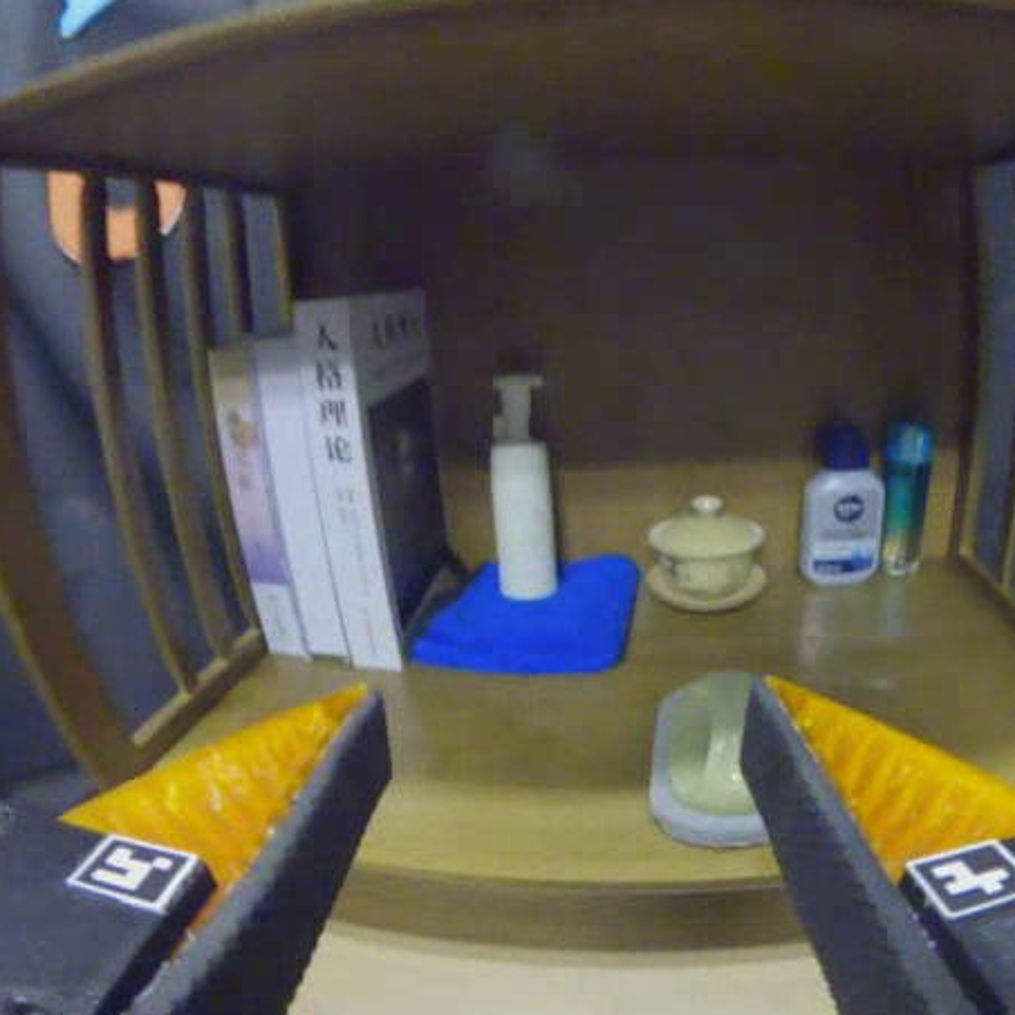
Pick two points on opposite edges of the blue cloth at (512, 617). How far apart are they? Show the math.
Physical size ≈ 13.9 cm
Endpoints: (429, 621), (633, 612)
Size in the image = √((633 - 429)² + (621 - 612)²) = 204 px
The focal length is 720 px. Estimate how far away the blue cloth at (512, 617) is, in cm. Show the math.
Distance = focal length · physical size / size in the image = 720 · 13.9 / 204 = 49.1 cm
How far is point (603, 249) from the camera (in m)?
0.519
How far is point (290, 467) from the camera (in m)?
0.409
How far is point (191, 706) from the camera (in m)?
0.352
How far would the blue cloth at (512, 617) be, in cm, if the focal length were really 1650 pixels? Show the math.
Distance = focal length · physical size / size in the image = 1650 · 13.9 / 204 = 112.4 cm
